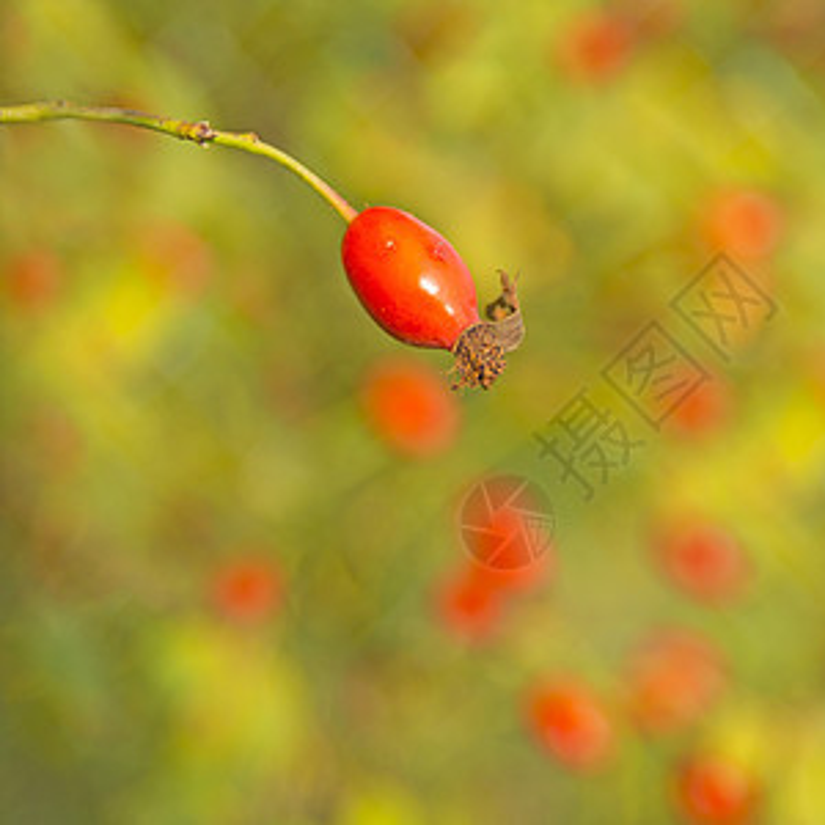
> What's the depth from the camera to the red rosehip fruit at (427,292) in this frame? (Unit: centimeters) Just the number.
26.8
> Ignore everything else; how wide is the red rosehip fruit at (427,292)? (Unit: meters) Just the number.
0.012
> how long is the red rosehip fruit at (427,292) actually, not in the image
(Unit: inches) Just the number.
0.9
